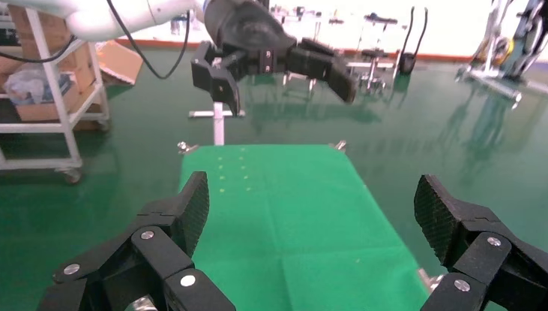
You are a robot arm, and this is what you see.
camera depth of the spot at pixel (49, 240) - 1.6 m.
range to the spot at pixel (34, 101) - 1.7 m.
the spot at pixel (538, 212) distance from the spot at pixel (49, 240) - 2.8 m.
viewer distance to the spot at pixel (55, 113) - 1.8 m.
